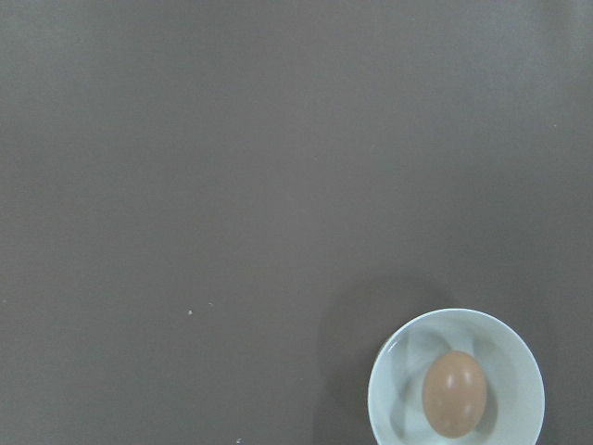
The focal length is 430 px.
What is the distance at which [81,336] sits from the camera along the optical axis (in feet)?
1.057

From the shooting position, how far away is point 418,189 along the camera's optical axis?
0.349m

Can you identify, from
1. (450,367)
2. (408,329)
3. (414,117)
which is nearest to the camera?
(450,367)

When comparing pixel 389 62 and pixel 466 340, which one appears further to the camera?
pixel 389 62

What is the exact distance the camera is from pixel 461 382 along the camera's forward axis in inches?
11.78

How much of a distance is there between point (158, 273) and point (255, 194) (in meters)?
0.096

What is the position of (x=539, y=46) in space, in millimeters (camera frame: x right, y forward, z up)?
(209, 369, 153)

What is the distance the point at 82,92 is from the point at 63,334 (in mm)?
189

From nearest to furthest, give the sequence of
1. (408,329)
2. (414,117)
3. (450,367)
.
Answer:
(450,367) < (408,329) < (414,117)

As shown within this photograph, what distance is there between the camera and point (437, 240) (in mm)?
345

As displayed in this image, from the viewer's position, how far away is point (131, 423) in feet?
1.039

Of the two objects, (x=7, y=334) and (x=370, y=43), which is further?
(x=370, y=43)

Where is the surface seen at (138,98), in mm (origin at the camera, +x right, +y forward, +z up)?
(-127, 346, 101)

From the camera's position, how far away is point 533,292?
0.344m

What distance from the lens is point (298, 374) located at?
328 millimetres

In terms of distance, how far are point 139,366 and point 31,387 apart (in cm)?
8.0

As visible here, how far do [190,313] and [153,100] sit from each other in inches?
6.78

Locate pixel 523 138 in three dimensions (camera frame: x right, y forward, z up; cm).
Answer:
(18.9, 35.9, 7.2)

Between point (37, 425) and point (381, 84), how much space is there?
1.222 feet

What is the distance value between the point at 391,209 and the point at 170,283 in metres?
0.183

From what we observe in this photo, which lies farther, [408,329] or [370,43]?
[370,43]

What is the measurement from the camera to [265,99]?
1.153 ft

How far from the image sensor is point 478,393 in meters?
0.299
